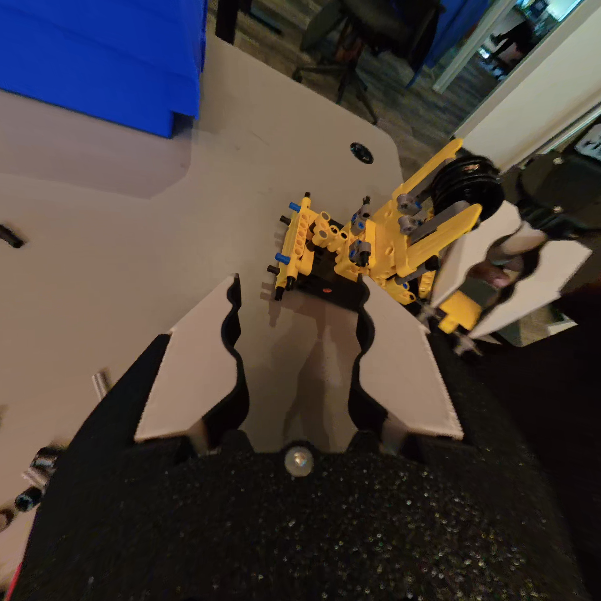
(1) Report the depth value at the spot at pixel (46, 194).
Solution: 0.147 m
(2) Verify: the spot at pixel (404, 216) has smaller depth from the camera than the spot at pixel (449, 349).
Solution: nope
(3) What distance separates the spot at pixel (406, 26) from the camera?
Solution: 1.399 m
(4) depth of the spot at pixel (26, 117)
Solution: 0.160 m
(5) Is the spot at pixel (295, 86) in excess of 0.6 m from the lens?
Solution: nope
(6) What is the distance between the spot at pixel (449, 349) and the spot at pixel (46, 194), measured point to point?
Solution: 0.223 m
(7) Does the spot at pixel (246, 216) sit beyond the 0.35 m mark from the camera?
Solution: nope
